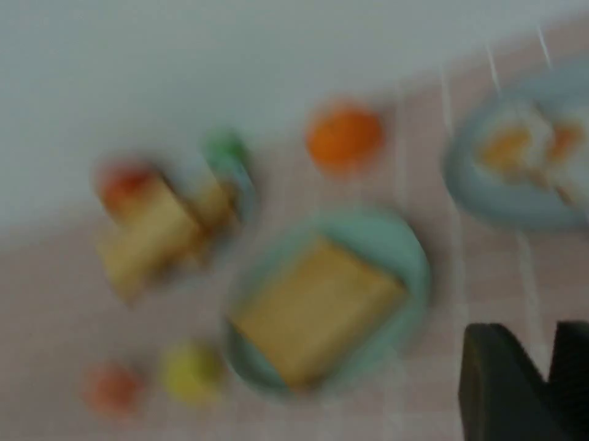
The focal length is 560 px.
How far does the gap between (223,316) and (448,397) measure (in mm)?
256

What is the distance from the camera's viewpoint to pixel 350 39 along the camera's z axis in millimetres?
600

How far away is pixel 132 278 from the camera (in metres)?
0.623

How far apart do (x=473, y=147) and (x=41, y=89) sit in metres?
0.531

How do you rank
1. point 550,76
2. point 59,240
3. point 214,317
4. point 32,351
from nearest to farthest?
point 550,76 < point 214,317 < point 32,351 < point 59,240

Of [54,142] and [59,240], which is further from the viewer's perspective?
[59,240]

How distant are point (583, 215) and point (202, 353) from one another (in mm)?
348

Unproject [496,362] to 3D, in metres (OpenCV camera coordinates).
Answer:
(0.034, 0.024, 0.093)

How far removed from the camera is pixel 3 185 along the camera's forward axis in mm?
882

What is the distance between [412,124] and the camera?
1.938 feet

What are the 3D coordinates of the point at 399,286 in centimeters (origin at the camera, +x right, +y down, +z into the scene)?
(8.4, 5.4, 44.4)

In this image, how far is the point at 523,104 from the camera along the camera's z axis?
0.498 m

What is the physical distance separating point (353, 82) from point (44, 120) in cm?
41.7

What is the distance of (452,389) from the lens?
379mm

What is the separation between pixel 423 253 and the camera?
450mm

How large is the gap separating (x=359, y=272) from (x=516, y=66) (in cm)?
27.1

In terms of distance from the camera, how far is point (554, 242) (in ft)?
1.317

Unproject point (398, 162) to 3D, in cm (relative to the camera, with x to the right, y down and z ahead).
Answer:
(10.6, -6.0, 56.7)

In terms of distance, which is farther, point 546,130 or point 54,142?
point 54,142

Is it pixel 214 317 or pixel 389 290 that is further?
pixel 214 317

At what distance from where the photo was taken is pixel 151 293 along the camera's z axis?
68.5cm

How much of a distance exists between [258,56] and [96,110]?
0.784ft

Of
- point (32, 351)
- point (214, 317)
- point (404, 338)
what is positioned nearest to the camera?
point (404, 338)
